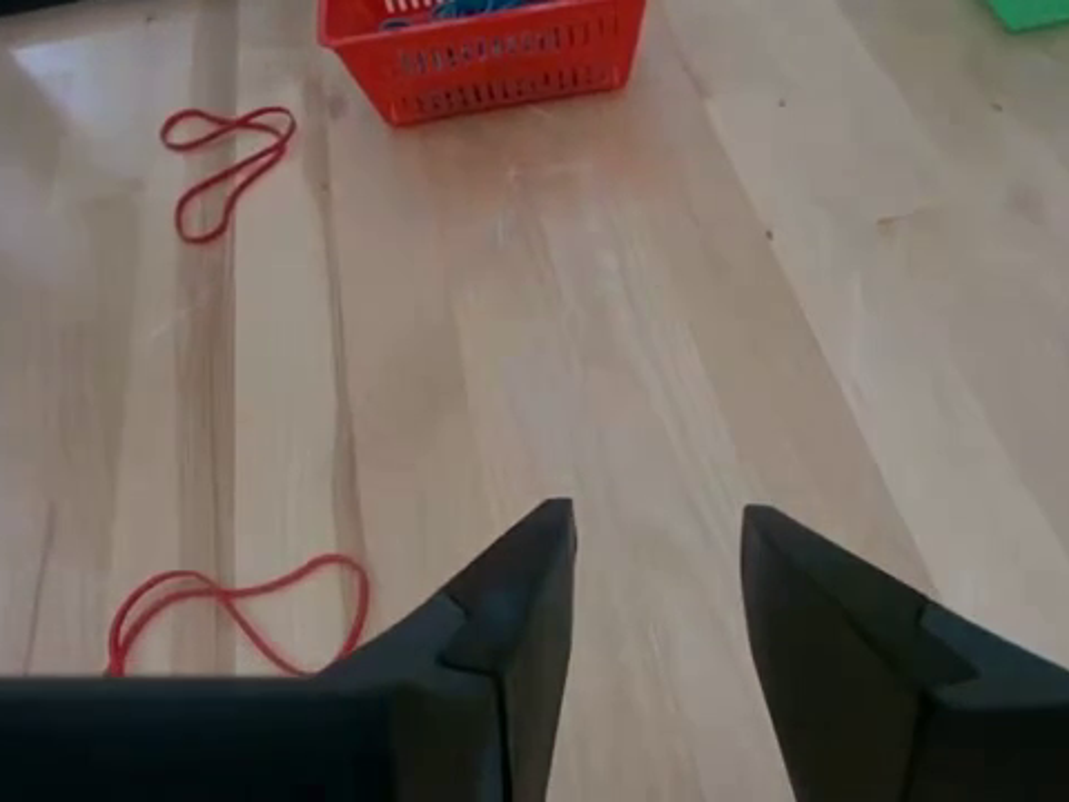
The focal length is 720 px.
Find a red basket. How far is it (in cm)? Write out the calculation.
Position in the image: (442, 67)
Edge pixels: (346, 62), (631, 62)
Size in the image = 631 - 346 = 285 px
Real size ≈ 13.3 cm
Distance from the camera = focal length × real size / size in the image = 720 × 13.3 / 285 = 33.6 cm
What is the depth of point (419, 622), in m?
0.067
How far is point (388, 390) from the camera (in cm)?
29.0
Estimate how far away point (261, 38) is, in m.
0.411
